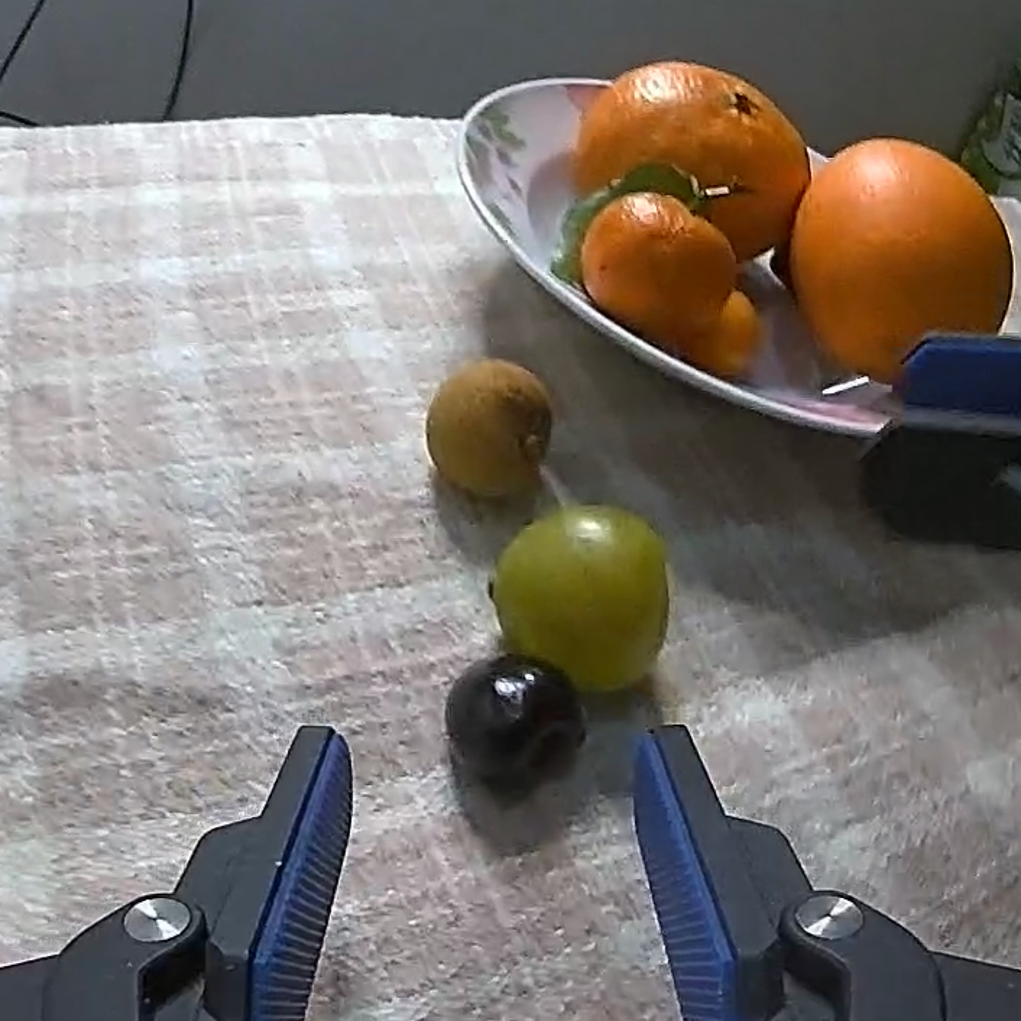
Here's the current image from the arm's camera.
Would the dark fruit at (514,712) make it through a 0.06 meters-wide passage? Yes.
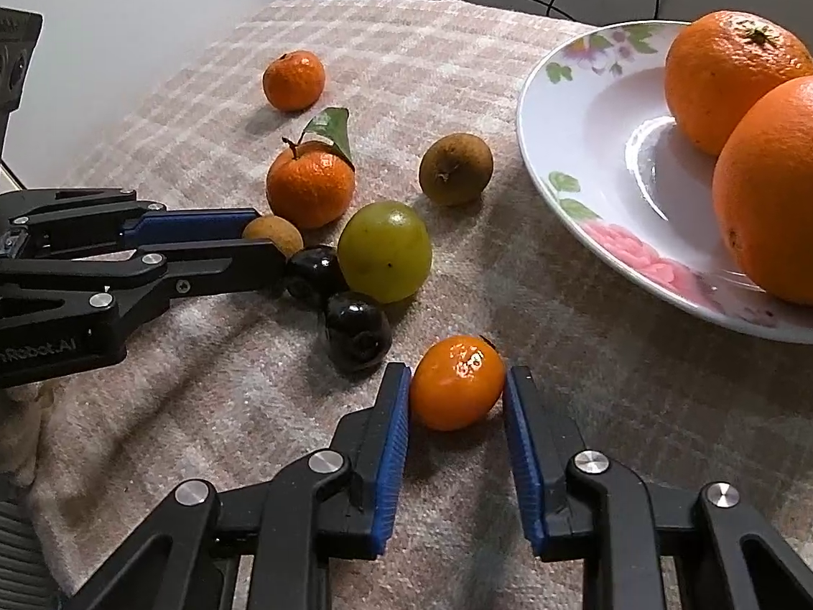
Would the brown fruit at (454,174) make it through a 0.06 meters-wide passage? Yes.
